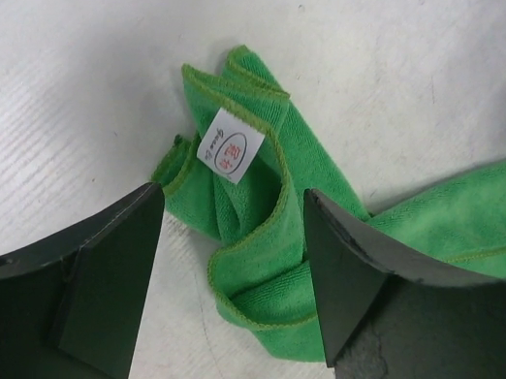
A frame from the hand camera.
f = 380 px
Going straight from the green towel at column 256, row 263 to the small white tag at column 232, row 146 covers 7.1 cm.
The small white tag at column 232, row 146 has a width of 2.5 cm.
Of the small white tag at column 232, row 146 and the green towel at column 256, row 263, the one nearer the lens is the small white tag.
